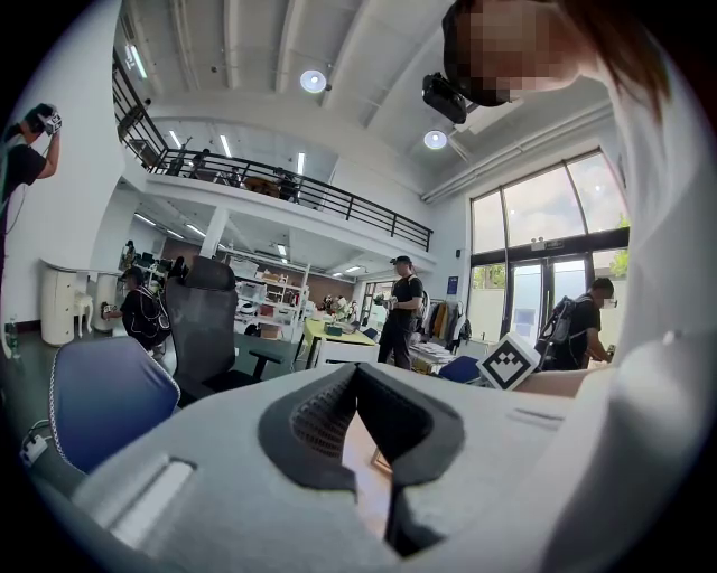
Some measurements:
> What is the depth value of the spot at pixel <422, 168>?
482.1 centimetres.
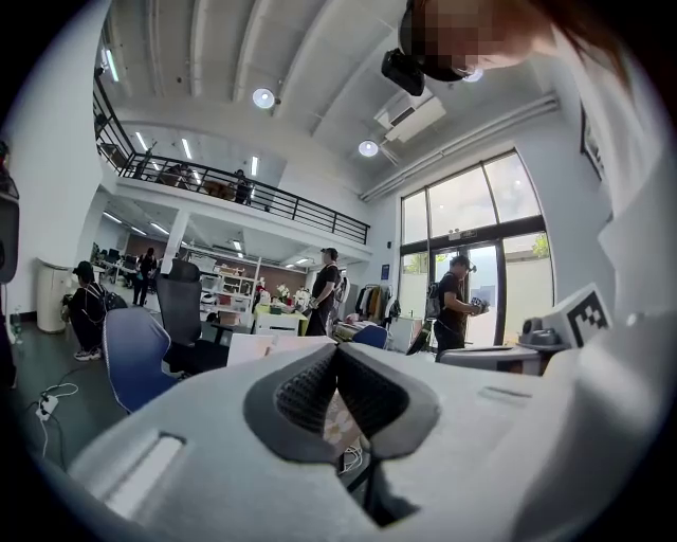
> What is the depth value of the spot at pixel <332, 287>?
227.7 centimetres.
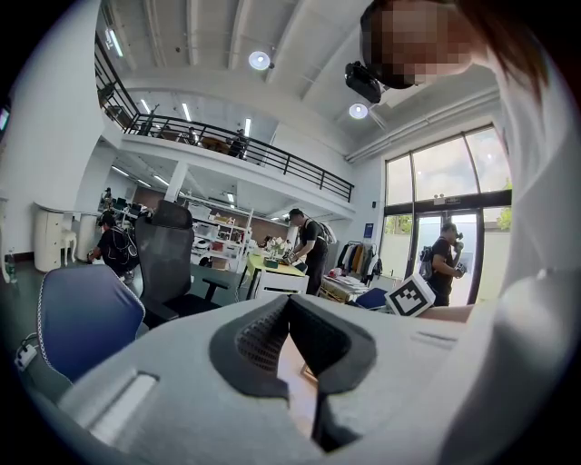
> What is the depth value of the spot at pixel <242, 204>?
667.6 centimetres.
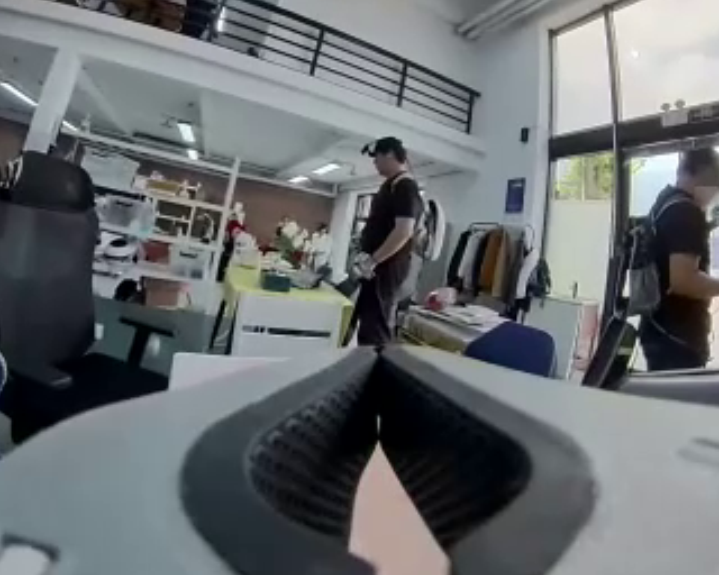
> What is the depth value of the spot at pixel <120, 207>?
298.3 centimetres.
